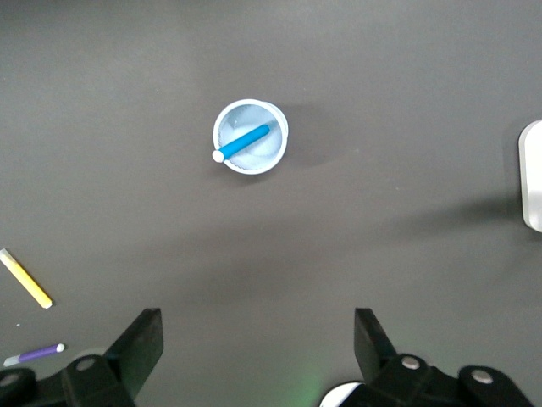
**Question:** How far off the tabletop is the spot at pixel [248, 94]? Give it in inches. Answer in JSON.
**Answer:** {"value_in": 0.0}

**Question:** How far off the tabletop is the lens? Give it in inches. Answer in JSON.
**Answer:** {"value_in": 19.7}

